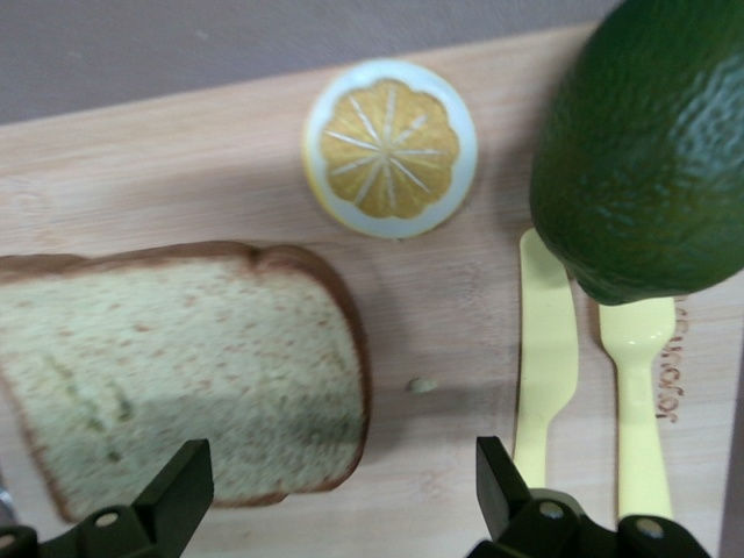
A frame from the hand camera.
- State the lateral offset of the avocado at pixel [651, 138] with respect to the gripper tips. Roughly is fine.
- Probably 7 centimetres to the right.
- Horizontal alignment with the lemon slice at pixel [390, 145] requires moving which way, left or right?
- Confirmed: right.
